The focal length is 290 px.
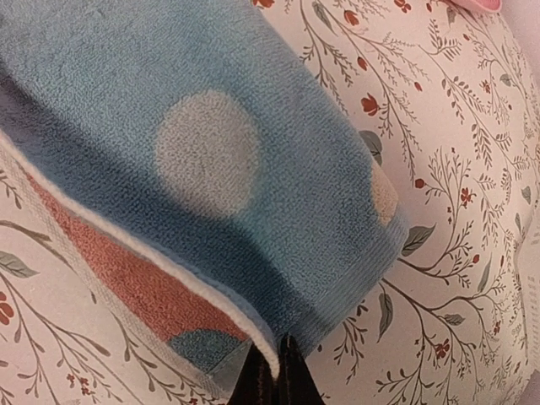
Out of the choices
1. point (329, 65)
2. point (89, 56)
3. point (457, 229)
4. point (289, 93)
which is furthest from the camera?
point (457, 229)

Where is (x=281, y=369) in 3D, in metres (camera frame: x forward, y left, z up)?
(0.072, -0.003, -0.048)

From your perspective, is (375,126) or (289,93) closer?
(289,93)

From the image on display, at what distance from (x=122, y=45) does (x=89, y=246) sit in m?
0.072

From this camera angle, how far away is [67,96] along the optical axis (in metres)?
0.076

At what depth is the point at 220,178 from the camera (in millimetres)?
98

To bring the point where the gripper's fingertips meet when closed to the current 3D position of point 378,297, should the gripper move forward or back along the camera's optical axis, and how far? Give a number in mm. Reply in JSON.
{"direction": "forward", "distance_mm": 42}

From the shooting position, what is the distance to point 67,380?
8.3 cm

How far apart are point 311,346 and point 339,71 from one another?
129mm

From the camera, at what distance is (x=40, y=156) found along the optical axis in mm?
74

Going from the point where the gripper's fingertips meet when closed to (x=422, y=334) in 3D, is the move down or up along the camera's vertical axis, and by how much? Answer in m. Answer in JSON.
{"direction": "down", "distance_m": 0.030}

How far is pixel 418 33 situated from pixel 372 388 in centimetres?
22.9

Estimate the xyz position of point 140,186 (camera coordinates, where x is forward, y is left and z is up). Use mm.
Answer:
(87, 43, 4)

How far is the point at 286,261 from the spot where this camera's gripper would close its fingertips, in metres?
0.032

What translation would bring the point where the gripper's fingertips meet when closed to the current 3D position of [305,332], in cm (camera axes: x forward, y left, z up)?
(1.2, -1.2, 0.0)

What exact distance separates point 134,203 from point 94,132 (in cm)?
2.8

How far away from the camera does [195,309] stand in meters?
0.097

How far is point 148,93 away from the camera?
3.44 inches

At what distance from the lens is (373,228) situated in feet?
0.399

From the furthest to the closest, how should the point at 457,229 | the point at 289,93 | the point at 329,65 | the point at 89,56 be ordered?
the point at 457,229 > the point at 329,65 > the point at 289,93 > the point at 89,56

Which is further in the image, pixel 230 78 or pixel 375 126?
pixel 375 126

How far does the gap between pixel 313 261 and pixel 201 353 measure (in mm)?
57

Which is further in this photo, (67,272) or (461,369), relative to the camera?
(461,369)

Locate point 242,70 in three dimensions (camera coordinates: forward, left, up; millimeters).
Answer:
(100, 11, 49)

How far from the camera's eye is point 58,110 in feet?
0.246

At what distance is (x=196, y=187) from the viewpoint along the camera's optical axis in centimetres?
9.4

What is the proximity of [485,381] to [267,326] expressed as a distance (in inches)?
10.12
